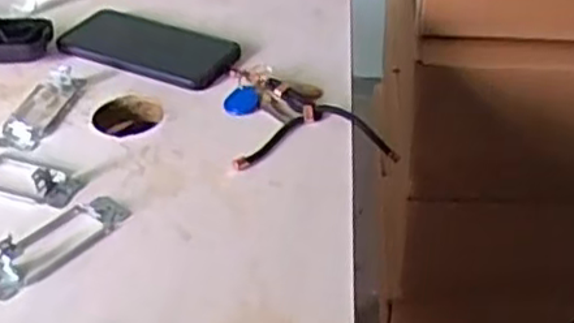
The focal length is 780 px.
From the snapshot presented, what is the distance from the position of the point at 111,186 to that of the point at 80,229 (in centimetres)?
4.8

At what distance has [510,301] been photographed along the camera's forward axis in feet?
3.651

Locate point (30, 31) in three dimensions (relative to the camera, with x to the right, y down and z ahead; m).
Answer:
(-0.231, -0.118, 0.745)

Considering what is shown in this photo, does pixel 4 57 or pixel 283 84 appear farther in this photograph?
pixel 4 57

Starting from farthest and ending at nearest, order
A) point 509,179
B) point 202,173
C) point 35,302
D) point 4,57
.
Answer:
point 509,179
point 4,57
point 202,173
point 35,302

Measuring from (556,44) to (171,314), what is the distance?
55.0 centimetres

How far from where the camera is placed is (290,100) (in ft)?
2.177

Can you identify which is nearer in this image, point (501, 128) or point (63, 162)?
point (63, 162)

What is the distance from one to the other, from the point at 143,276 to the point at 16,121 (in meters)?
0.208

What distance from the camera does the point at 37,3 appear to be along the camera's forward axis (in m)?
0.845

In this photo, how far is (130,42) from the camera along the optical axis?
767mm

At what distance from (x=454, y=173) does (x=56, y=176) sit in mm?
521

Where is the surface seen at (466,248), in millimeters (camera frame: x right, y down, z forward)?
(248, 120, 1055)

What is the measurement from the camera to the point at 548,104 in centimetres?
87.6

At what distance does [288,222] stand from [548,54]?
423 millimetres

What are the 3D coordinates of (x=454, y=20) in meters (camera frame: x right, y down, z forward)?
(0.188, -0.159, 0.862)

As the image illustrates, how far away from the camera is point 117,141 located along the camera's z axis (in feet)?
2.137

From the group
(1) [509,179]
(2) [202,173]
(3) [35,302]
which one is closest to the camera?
(3) [35,302]

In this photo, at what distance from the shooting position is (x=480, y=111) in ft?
2.914

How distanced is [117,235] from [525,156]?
0.558 m

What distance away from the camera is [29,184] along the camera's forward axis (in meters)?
0.600

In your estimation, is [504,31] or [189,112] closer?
[189,112]

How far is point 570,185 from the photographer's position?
0.972 metres
